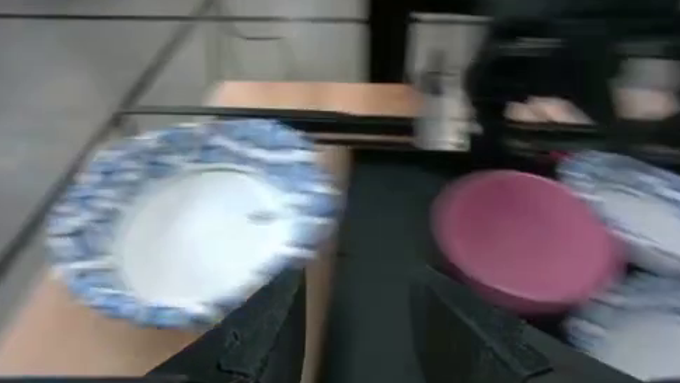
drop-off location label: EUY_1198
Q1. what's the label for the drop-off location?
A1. it's EUY_1198

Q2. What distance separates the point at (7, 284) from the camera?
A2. ~58.2 in

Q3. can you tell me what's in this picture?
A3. it's a blurry view of a blue and white patterned plate on a light brown surface at left, with a pink dish and more blue and white dishes on the right, and dark gripper fingers at the bottom.

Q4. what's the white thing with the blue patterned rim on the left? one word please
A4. plate

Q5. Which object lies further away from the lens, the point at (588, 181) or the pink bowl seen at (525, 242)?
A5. The point at (588, 181)

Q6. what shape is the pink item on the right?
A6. it's round.

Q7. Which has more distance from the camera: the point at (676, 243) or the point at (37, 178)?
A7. The point at (37, 178)

